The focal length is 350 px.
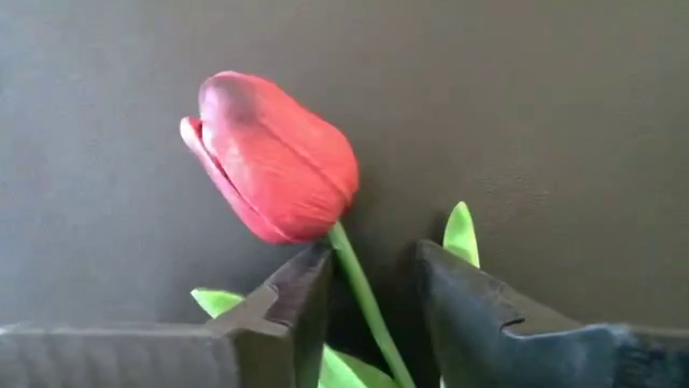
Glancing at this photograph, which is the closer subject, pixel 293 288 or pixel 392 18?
pixel 293 288

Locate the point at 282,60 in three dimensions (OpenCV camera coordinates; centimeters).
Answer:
(-2.0, -4.3, 11.0)

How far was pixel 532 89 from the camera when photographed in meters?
0.108

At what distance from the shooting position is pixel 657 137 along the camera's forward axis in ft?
0.351

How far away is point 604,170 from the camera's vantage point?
0.106m

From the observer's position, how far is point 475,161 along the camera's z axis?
10.7cm

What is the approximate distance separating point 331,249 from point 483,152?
5.5 centimetres

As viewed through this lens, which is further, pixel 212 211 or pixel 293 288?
pixel 212 211

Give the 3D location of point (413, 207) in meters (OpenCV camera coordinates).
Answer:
(0.020, 0.003, 0.106)

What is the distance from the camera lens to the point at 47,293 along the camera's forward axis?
103 mm

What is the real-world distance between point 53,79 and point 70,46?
0.012 meters

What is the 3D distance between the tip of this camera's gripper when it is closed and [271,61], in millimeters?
70

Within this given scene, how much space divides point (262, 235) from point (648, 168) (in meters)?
0.117

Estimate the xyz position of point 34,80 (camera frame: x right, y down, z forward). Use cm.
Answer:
(-9.9, -3.7, 10.9)

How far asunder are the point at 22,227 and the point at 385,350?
0.114 meters

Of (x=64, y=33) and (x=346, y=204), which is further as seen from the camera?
(x=64, y=33)

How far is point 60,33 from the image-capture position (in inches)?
4.35

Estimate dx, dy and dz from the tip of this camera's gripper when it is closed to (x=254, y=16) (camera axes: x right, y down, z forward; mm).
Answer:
(-40, -77, 1)

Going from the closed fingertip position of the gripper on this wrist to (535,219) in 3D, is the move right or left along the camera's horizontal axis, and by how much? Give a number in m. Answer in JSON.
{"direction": "right", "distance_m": 0.047}

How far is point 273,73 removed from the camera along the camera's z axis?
0.109 meters

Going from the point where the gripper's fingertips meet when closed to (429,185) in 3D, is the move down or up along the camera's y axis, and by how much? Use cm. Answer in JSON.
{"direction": "up", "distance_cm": 2.2}

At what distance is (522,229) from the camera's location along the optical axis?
105 mm

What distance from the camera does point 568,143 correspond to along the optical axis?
10.7cm

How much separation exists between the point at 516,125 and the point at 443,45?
34mm

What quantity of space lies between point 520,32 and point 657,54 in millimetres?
43
